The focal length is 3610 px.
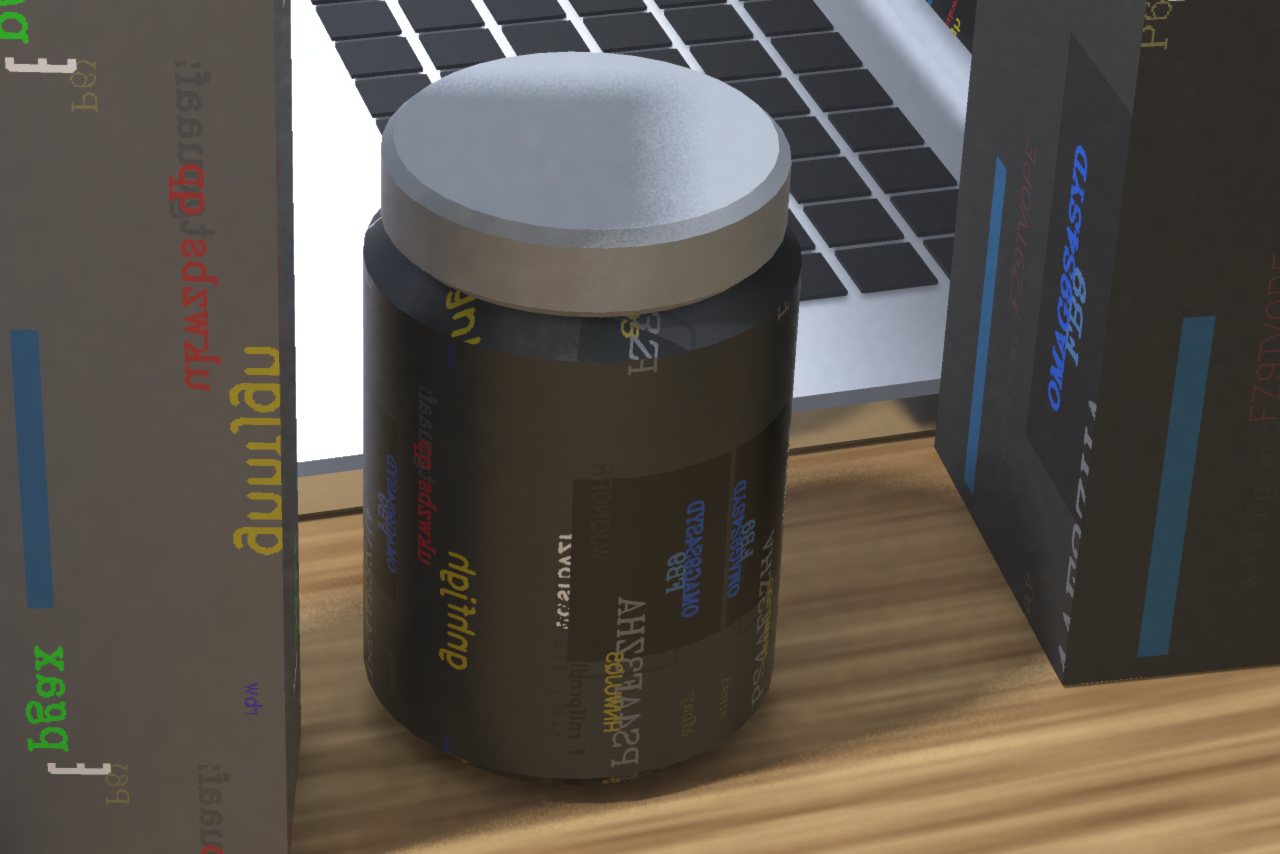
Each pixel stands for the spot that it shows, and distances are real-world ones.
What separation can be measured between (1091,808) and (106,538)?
17.1 centimetres

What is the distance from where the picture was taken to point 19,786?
558 millimetres

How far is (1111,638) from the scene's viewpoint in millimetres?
618

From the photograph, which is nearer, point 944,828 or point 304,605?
point 944,828

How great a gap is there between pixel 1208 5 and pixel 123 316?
6.83 inches

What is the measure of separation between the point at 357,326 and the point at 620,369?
0.516 feet

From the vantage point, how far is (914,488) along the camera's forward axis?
0.674 metres

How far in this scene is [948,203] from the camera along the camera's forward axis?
0.743 meters

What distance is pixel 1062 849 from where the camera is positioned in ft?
1.917

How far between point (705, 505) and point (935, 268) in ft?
0.556

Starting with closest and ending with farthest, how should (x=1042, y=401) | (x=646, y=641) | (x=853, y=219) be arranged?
(x=646, y=641), (x=1042, y=401), (x=853, y=219)

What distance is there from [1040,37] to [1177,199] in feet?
0.150

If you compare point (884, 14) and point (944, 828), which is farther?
point (884, 14)

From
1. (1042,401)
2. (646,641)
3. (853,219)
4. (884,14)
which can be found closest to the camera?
(646,641)

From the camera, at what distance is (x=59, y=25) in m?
0.490

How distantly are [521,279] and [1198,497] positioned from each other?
0.134m

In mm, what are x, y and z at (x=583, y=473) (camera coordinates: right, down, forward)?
(-9, 7, 554)

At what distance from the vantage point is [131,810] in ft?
1.842

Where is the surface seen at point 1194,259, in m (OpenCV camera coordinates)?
(0.089, -0.027, 0.581)

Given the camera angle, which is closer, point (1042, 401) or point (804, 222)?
point (1042, 401)

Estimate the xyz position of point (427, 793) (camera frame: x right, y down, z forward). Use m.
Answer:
(-0.035, 0.060, 0.590)

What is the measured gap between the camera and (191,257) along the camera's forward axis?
0.510 meters

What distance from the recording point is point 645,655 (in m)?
0.575
